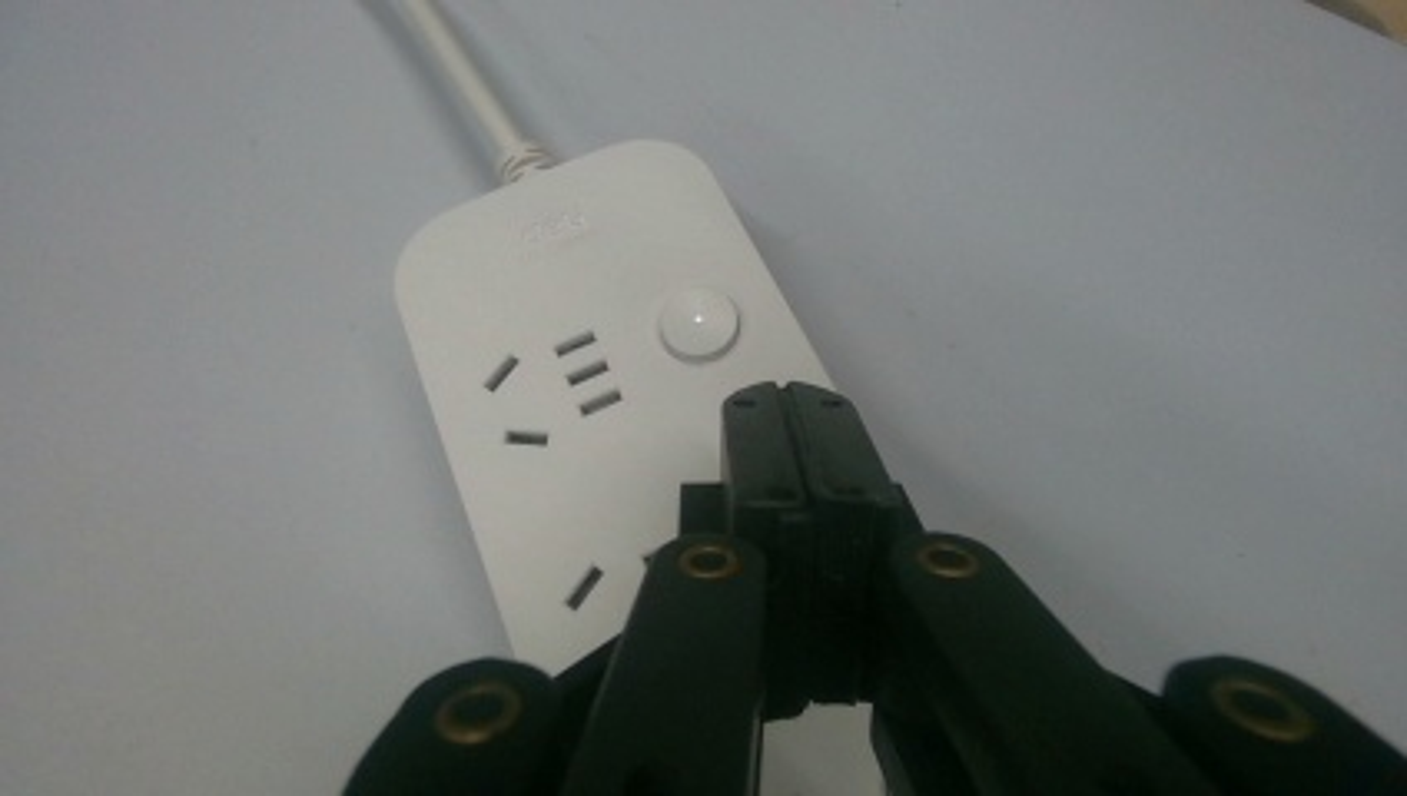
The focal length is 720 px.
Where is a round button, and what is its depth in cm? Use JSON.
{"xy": [701, 320], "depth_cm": 13.1}
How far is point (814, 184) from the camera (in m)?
0.179
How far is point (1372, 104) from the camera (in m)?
0.183
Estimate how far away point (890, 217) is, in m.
0.175
